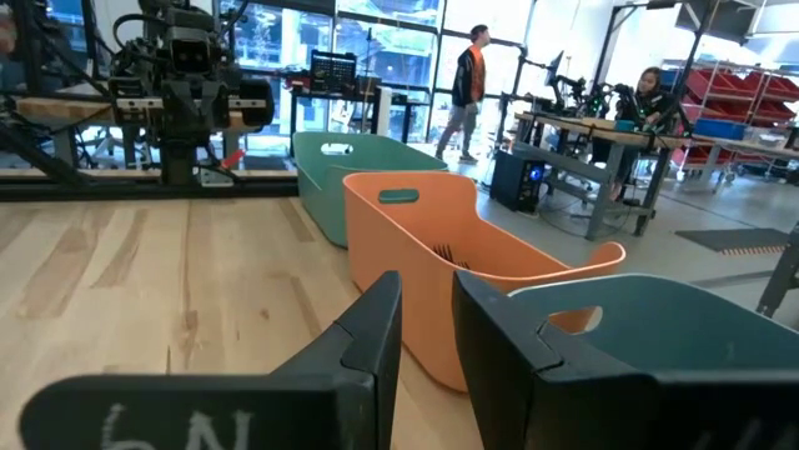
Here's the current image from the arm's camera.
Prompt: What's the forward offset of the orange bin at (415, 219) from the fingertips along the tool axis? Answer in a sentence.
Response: Looking down the gripper's axis, the fingertips are behind the orange bin at (415, 219) by 404 millimeters.

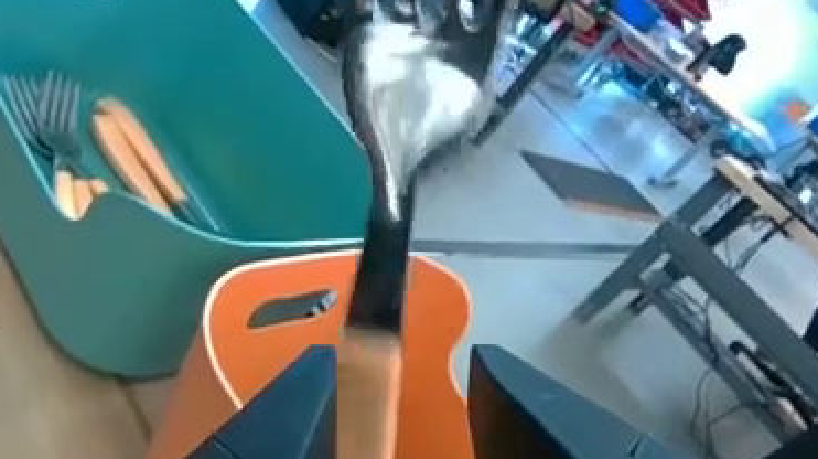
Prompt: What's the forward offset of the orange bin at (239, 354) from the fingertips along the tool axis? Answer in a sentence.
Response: Looking down the gripper's axis, the fingertips are behind the orange bin at (239, 354) by 196 millimeters.

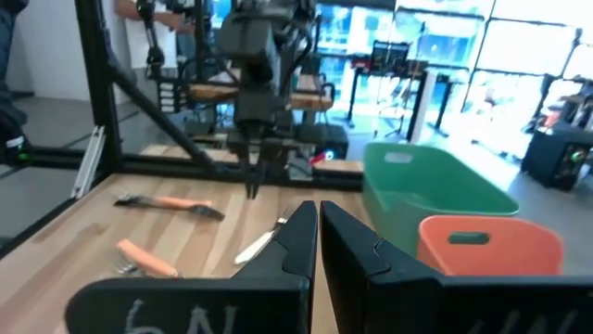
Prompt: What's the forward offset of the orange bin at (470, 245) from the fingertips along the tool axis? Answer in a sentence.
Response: Looking down the gripper's axis, the fingertips are behind the orange bin at (470, 245) by 244 millimeters.

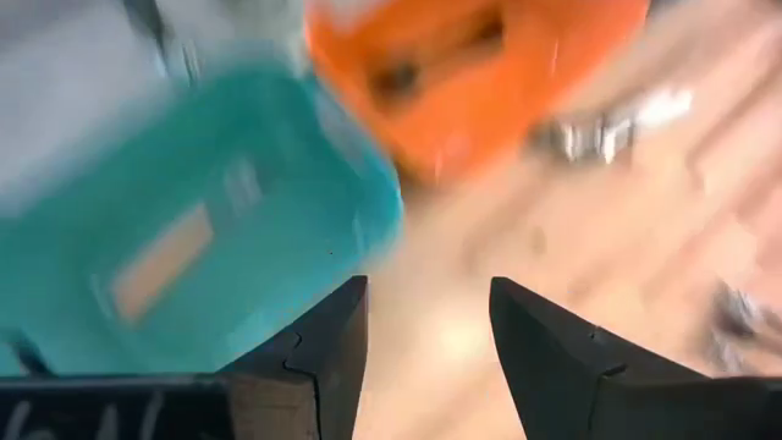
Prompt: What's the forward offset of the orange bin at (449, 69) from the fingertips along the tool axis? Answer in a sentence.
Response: Looking down the gripper's axis, the fingertips are behind the orange bin at (449, 69) by 366 millimeters.

